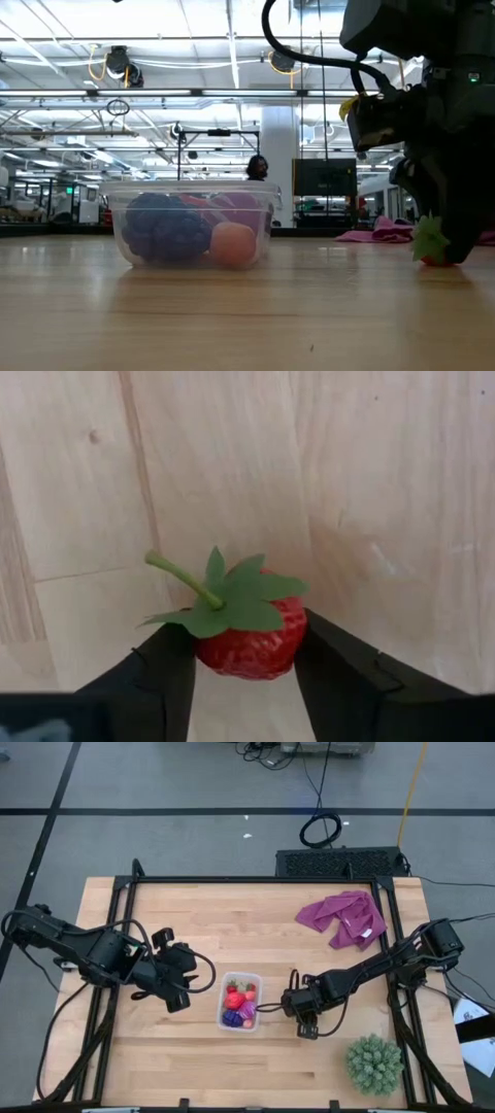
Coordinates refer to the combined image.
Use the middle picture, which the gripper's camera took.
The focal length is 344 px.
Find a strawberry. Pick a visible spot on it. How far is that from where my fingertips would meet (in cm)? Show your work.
Where the fingertips would meet: at (243, 621), depth ≈ 10.9 cm
Strawberry: at (249, 634), depth ≈ 8.4 cm
Forward = object depth − fingertip depth = 8.4 − 10.9 = -2.5 cm
Right of the fingertips ≈ -0.1 cm
Down from the fingertips ≈ -0.1 cm
Distance = √(forward² + right² + down²) = √((-2.5)² + (-0.1)² + (-0.1)²) = 2.5 cm
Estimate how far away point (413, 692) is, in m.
0.06
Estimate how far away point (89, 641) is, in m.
0.12
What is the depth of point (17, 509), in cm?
11.5
